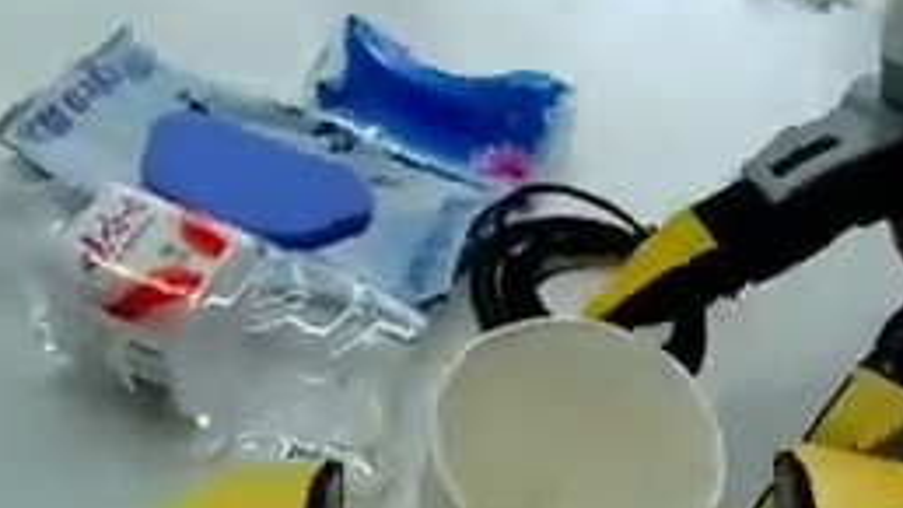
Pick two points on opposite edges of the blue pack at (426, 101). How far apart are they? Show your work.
True size ≈ 13.0 cm
Edge pixels: (324, 70), (555, 140)
Size in pixels = √((555 − 324)² + (140 − 70)²) = 241 px
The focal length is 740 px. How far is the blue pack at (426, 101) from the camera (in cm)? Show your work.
Distance = focal length × true size / size in pixels = 740 × 13.0 / 241 = 39.9 cm
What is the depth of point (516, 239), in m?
0.331
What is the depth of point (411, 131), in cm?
38.7
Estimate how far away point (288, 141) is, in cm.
34.0
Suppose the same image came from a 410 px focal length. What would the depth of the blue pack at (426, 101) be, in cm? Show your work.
Distance = focal length × true size / size in pixels = 410 × 13.0 / 241 = 22.1 cm
